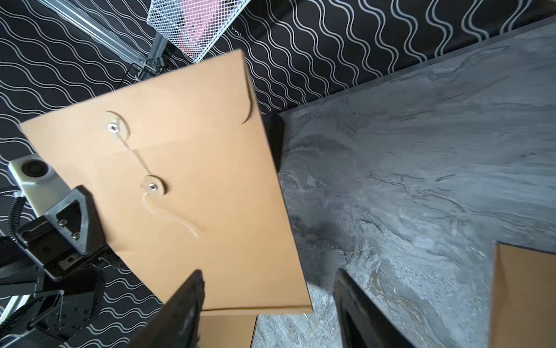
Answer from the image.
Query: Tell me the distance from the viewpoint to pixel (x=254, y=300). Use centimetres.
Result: 23 cm
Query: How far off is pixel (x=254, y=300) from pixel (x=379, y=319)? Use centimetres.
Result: 20 cm
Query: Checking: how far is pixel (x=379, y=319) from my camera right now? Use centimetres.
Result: 6 cm
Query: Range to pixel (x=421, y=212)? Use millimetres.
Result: 288 mm
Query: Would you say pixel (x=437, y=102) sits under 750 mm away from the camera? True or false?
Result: true
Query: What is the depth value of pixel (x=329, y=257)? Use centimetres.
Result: 36 cm
